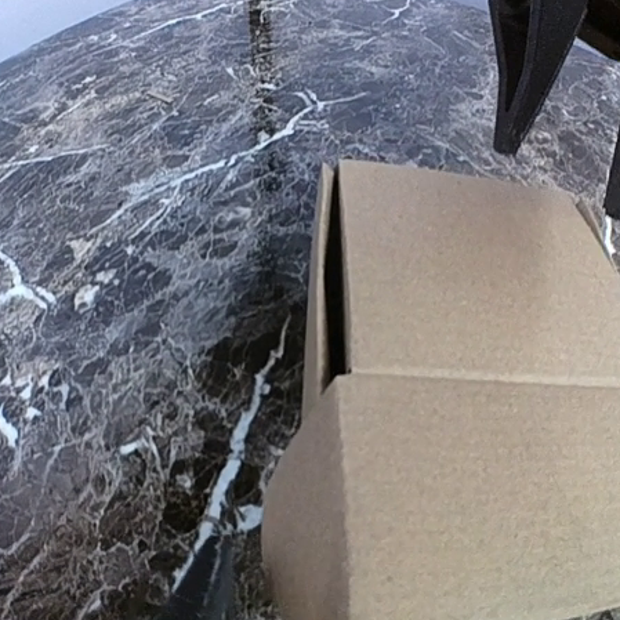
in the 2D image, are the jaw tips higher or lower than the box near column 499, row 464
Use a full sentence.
In the 2D image, the jaw tips appear lower than the box near column 499, row 464.
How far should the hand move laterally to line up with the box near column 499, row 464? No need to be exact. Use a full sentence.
The lateral move that lines the hand up with the box near column 499, row 464 is 4 centimetres right.
